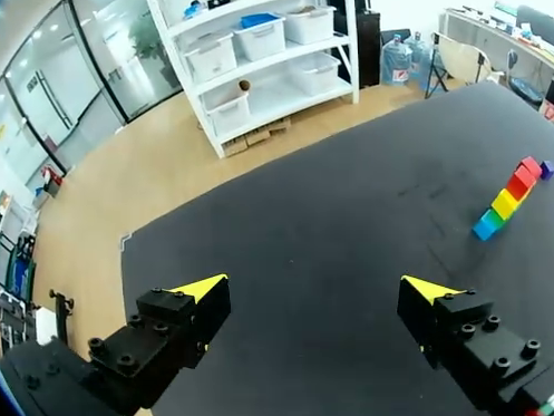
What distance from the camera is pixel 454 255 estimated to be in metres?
0.254

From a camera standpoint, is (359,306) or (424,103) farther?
(424,103)

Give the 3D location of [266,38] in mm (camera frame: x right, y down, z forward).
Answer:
(-95, -963, 1094)

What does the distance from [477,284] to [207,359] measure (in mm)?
384

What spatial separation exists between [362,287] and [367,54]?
1.867 m

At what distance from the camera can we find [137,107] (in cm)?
252.5

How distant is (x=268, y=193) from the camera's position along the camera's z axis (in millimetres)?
397

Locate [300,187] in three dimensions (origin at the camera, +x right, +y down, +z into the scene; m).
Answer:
(0.039, -0.033, 0.387)

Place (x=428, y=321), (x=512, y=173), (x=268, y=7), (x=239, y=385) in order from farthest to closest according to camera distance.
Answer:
(x=268, y=7) > (x=512, y=173) > (x=239, y=385) > (x=428, y=321)

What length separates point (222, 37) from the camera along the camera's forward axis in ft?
3.335

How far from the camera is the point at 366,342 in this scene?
0.773ft

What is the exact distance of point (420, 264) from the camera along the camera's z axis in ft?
0.871

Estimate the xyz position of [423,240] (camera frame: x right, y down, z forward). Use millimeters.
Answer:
(203, 49, 283)

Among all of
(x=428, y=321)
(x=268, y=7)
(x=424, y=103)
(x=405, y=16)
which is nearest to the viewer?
(x=428, y=321)

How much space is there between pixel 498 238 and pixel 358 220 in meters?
0.238

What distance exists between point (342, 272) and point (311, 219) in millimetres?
96

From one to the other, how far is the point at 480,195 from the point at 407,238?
17.0 cm

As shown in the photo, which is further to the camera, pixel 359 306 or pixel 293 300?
pixel 293 300

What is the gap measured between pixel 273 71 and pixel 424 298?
79.65 inches

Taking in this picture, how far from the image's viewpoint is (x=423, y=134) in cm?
38.8

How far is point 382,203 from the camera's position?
1.090 ft

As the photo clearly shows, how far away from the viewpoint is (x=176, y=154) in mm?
1817

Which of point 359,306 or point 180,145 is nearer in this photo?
point 359,306
